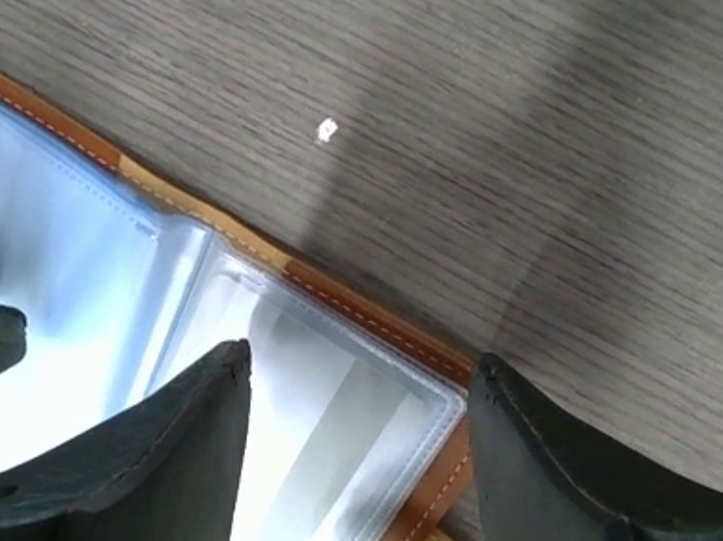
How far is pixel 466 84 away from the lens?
0.136m

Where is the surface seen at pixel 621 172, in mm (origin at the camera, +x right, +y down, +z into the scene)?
(47, -18, 133)

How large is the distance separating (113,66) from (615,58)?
101 millimetres

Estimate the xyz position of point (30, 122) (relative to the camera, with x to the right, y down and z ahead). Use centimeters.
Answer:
(-7.3, -3.3, 16.1)

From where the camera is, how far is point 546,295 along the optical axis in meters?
0.144

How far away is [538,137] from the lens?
0.135 meters

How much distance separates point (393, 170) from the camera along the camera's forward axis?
5.71 inches

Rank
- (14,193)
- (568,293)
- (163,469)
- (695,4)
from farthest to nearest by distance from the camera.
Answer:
(14,193) → (568,293) → (695,4) → (163,469)

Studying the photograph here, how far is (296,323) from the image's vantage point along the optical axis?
6.22 inches

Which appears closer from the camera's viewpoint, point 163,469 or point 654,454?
point 163,469

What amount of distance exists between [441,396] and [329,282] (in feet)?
0.111

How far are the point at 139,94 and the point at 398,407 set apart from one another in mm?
87

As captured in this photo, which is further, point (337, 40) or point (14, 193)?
point (14, 193)

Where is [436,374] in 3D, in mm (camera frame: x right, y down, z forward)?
(16, 22, 155)

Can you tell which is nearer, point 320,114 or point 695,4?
point 695,4

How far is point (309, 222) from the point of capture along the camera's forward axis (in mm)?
154

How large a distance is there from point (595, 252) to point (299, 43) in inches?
2.74

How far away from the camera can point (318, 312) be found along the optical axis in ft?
0.515

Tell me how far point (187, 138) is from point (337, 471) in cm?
8.0

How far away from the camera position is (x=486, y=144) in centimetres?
13.8

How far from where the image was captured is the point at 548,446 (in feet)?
0.303

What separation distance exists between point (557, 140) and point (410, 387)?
60mm

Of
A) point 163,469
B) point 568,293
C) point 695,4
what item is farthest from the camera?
point 568,293
